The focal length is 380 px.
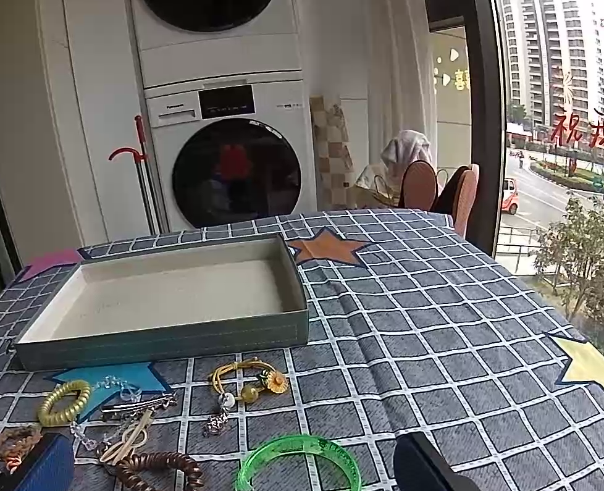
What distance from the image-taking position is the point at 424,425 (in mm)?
240

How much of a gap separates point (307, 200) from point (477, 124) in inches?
29.05

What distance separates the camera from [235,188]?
145.2 centimetres

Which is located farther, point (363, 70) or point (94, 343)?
point (363, 70)

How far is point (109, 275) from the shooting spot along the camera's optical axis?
1.589ft

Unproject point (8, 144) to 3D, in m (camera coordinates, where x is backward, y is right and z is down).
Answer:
(-0.928, -0.897, -0.385)

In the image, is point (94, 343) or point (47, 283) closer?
point (94, 343)

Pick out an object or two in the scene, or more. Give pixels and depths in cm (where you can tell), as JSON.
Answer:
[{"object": "green bangle", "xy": [298, 490]}, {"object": "grey checked cloth", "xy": [428, 338], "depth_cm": 34.1}]

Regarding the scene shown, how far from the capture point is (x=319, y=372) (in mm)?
297

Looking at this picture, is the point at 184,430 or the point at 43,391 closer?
the point at 184,430

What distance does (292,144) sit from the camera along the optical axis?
4.780 ft

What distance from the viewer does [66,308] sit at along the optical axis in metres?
0.407

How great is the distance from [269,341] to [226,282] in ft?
0.494

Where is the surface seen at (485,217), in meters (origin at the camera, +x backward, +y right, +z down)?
(-1.200, 0.631, -0.122)

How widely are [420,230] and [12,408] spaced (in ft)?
2.035

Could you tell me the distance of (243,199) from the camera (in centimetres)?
147.4

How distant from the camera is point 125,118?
1289 millimetres

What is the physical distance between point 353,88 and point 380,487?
1.629 meters
